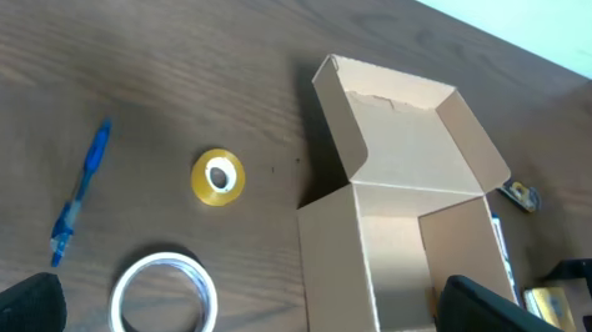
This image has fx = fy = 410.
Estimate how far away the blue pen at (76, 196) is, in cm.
37.7
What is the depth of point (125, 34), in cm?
44.8
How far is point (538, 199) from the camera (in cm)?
65.8
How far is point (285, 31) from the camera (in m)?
0.557
